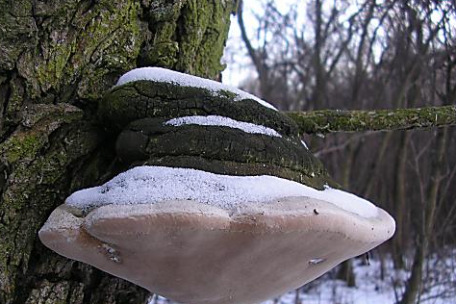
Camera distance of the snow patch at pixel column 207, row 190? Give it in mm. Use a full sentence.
From where the picture was taken, the snow patch at pixel column 207, row 190 is about 471mm away.
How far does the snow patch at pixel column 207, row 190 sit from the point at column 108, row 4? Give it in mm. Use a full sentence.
The segment joining the point at column 108, row 4 and the snow patch at pixel column 207, row 190 has a length of 219mm.
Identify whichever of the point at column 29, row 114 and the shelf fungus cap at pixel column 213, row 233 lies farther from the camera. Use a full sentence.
Depth comparison of the point at column 29, row 114 and the shelf fungus cap at pixel column 213, row 233: the farther is the point at column 29, row 114.
